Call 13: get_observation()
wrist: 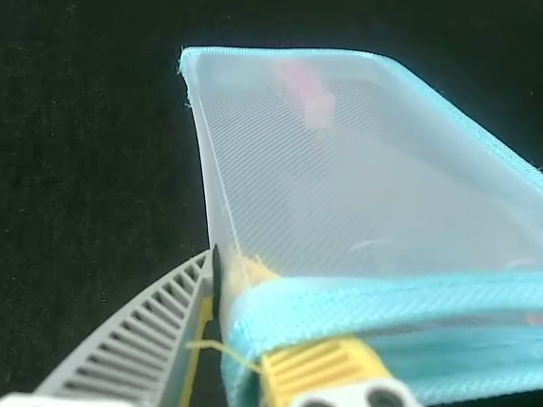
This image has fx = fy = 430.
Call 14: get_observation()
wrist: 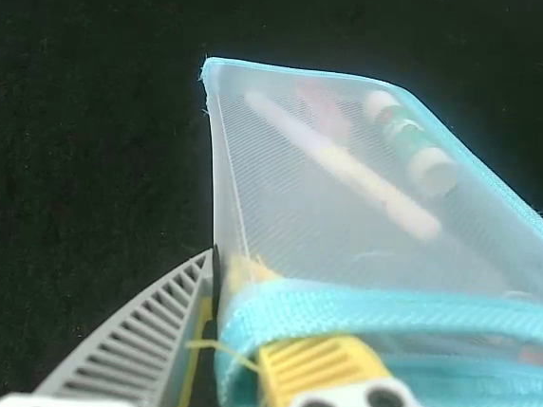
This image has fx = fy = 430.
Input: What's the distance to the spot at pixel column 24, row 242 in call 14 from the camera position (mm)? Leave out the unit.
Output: 233
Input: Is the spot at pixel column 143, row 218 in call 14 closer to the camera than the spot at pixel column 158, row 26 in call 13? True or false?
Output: true
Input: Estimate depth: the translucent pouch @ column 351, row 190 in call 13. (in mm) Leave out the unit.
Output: 220
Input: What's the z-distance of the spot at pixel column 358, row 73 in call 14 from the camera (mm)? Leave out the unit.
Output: 305
